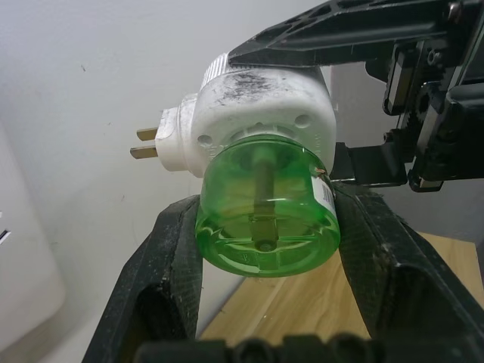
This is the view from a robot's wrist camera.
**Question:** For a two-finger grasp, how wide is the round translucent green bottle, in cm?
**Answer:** 3.8 cm

